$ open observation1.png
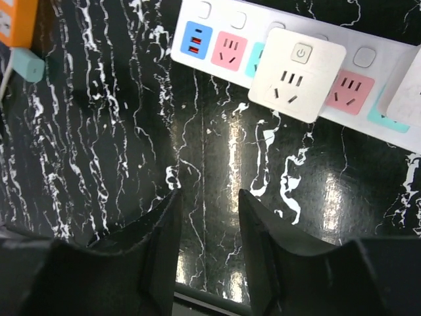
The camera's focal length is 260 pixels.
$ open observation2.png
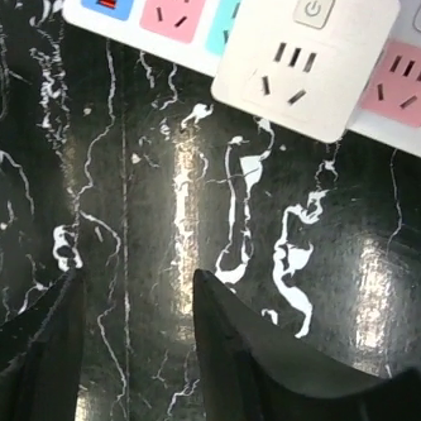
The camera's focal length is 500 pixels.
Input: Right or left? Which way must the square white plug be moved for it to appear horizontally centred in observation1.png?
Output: left
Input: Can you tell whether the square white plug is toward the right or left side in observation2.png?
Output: right
